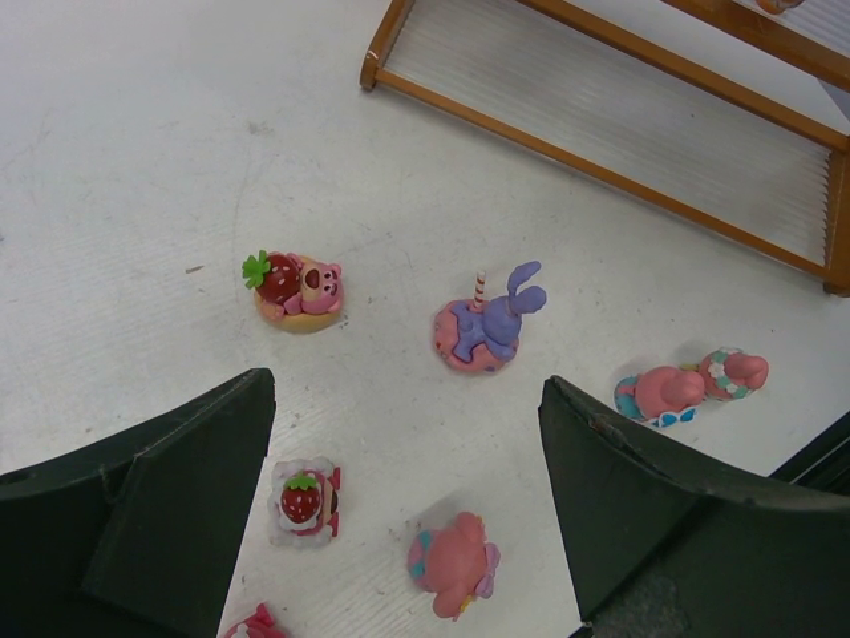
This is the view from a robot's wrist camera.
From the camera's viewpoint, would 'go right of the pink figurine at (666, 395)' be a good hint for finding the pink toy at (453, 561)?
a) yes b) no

b

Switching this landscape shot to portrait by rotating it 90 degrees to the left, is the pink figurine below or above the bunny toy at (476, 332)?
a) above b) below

a

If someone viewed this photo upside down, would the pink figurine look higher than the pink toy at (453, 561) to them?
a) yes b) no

b

